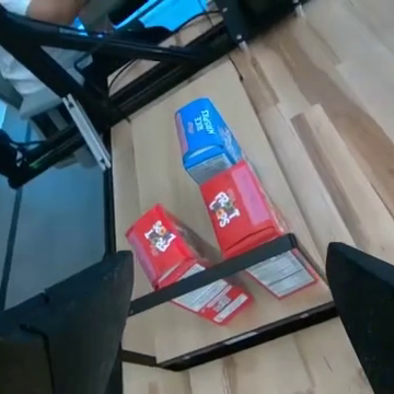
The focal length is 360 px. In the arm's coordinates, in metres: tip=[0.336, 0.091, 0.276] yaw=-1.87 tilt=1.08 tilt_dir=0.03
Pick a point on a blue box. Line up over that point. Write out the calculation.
Blue box: at (202, 134)
Going straight down, the gripper lands at: (379, 383)
Offset right in the image ≈ -0.067 m
Offset up in the image ≈ 0.180 m
Image right, in the arm's axes = (cos(yaw), sin(yaw)) = (cos(-1.87), sin(-1.87)) = (-0.295, -0.956)
Image up, in the arm's axes = (-sin(yaw), cos(yaw)) = (0.956, -0.295)
Move = offset right * image right + offset up * image up = -0.067 * (-0.295, -0.956) + 0.180 * (0.956, -0.295) = (0.192, 0.011) m
New position = tip + move = (0.336, 0.091) + (0.192, 0.011) = (0.528, 0.102) m
Length of the move = sqrt(0.192^2 + 0.011^2) = 0.192 m
Lined up to begin with (within 0.02 m)? 0.192 >= 0.02, so no
